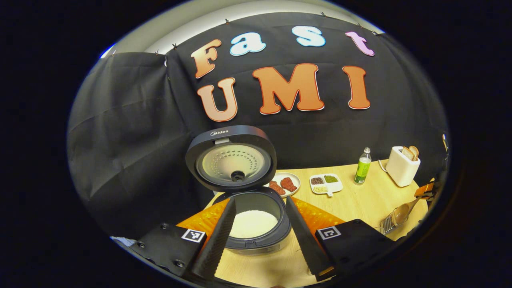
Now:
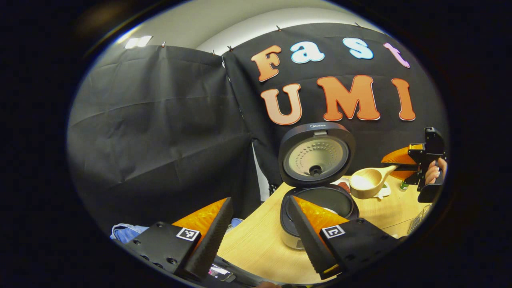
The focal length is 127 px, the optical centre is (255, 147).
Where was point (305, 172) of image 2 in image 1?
[227, 178]
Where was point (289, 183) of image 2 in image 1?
[215, 190]
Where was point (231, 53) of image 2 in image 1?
[174, 51]
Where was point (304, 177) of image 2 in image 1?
[228, 183]
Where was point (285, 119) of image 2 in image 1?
[221, 115]
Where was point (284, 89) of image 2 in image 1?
[219, 84]
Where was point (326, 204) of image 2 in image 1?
[259, 209]
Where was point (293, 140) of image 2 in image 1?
[197, 149]
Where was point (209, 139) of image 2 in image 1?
[147, 145]
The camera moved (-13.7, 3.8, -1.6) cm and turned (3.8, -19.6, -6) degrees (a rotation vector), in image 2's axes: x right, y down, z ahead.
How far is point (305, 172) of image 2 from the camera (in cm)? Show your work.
In image 1: (227, 178)
Lens distortion: too large to triangulate
Estimated depth ~ 40.5 cm
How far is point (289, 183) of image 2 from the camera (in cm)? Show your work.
In image 1: (215, 190)
Lens distortion: too large to triangulate
Estimated depth ~ 43.3 cm
